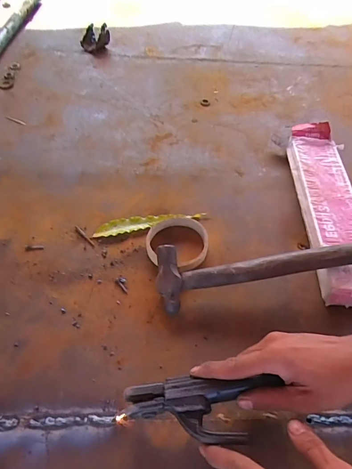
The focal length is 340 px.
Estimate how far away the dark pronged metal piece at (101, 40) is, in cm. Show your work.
Endpoints: (92, 23), (92, 52)
True size ≈ 7.0 cm
Size in the image = 52 - 23 = 29 px
Distance = focal length * true size / size in the image = 340 * 7.0 / 29 = 82.1 cm
